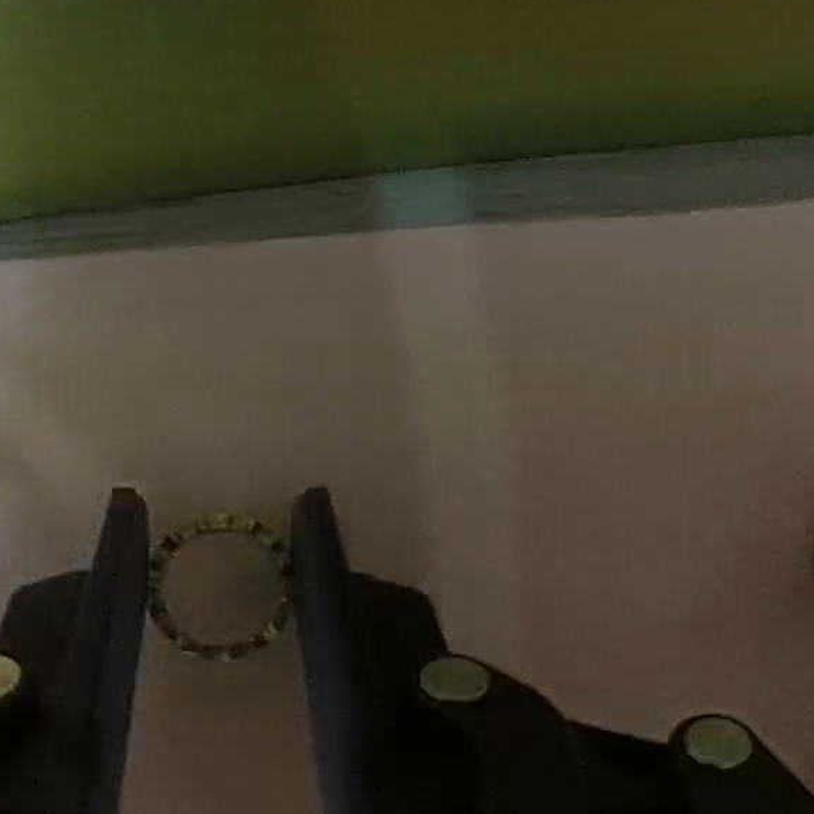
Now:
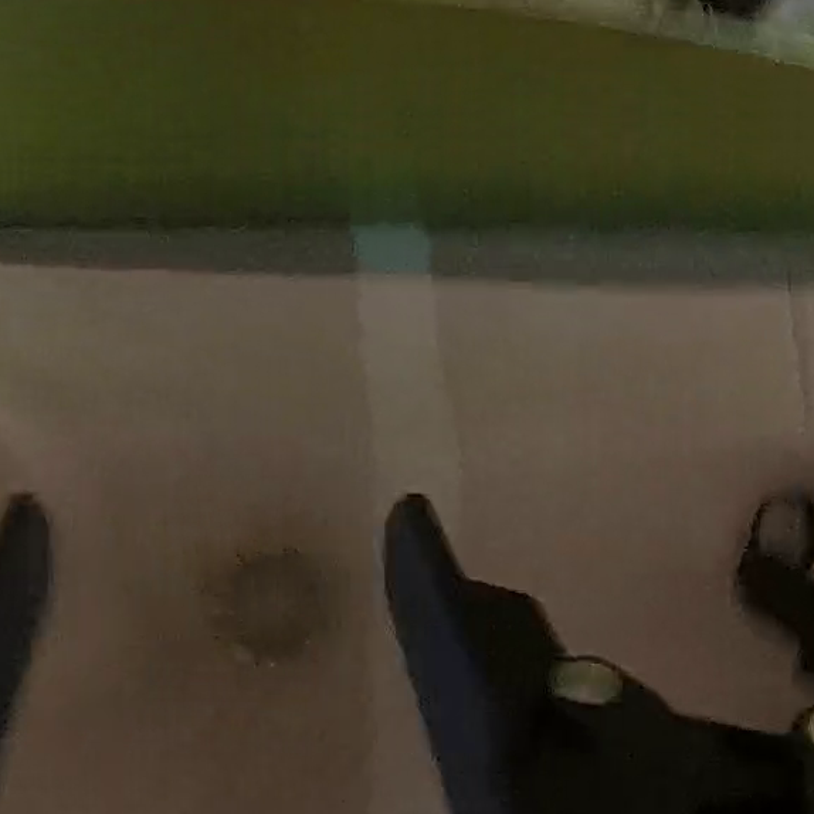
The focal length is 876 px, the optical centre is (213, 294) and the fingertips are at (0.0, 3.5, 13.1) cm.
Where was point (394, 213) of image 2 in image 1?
[424, 157]
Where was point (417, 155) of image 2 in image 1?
[436, 84]
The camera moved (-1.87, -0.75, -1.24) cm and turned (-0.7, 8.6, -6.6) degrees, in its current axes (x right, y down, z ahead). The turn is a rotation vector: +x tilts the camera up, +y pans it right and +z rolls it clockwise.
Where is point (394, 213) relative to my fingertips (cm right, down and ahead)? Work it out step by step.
Match in image 1: (424, 157)
Lens distortion: small
Corrected for the turn = (424, 157) rotated by (0.7, -8.6, 6.6) degrees = (304, 167)
Shift in x = 304 - 394 = -90 px
Pixels from centre = 304 - 213 = 91 px
Depth = (focal length * move right - pixels from centre * move ahead) / shift = (876 * (-1.87) - 91 * (-1.24)) / (-90) = (-1638.12 - (-112.84)) / (-90) = -1525.28 / (-90) = 16.9 cm
Right of the camera = (x - centre x) * depth / focal length = (394 - 213) * 16.9 / 876 = 3.5 cm
Down from the camera = (y - centre y) * depth / focal length = (213 - 294) * 16.9 / 876 = -1.6 cm
From the fingertips = (right, down, depth) - fingertips = (3.5, -1.6, 16.9) - (0.0, 3.5, 13.1) = (3.5, -5.1, 3.8) cm
Between the fingers? no
